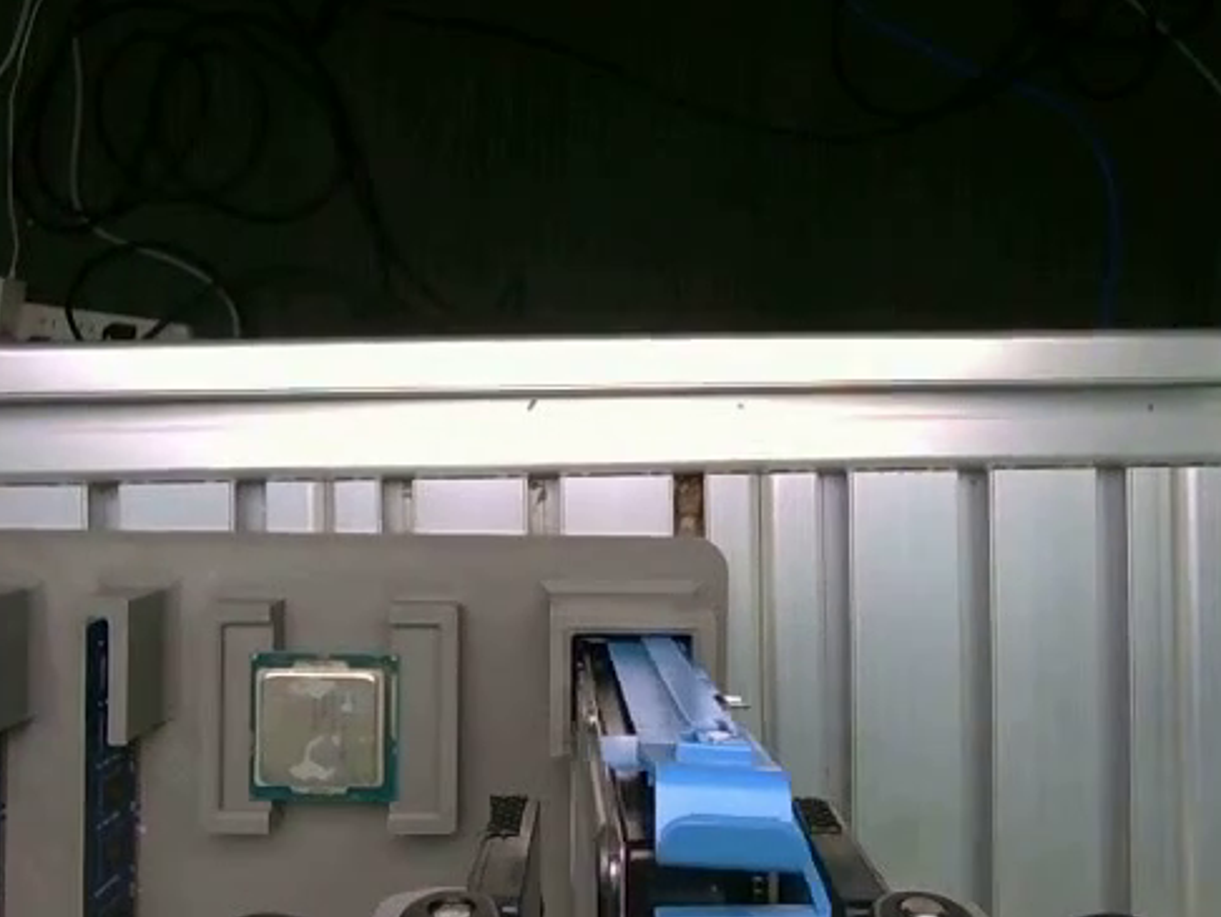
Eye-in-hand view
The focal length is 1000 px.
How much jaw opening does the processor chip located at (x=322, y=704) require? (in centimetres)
3.4 cm
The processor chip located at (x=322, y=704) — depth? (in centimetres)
25.0 cm
